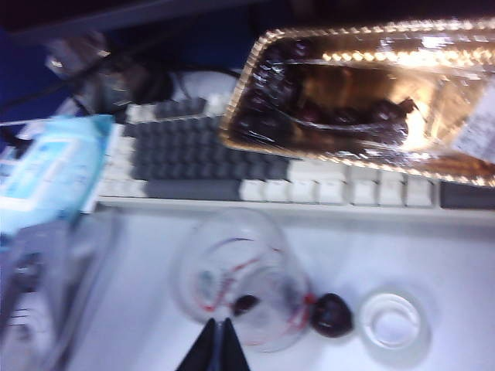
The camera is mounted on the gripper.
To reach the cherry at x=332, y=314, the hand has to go right.
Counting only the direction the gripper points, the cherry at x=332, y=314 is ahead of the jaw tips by 10 centimeters.
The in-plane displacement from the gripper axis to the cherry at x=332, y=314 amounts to 6 centimeters right and 13 centimeters down.
